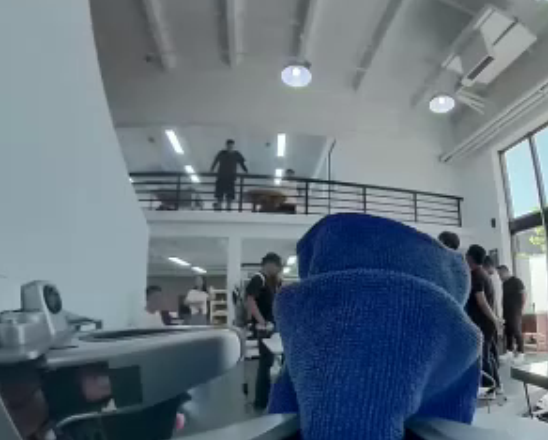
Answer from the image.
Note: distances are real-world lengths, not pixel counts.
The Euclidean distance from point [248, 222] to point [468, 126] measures five hundred forty-three centimetres.
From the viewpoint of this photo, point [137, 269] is three hundred thirty-five centimetres away.
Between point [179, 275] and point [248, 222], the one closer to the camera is point [248, 222].
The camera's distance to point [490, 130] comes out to four hundred eighty-six centimetres.
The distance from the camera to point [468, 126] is five hundred sixty centimetres.
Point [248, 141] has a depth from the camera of seven hundred thirty-two centimetres.
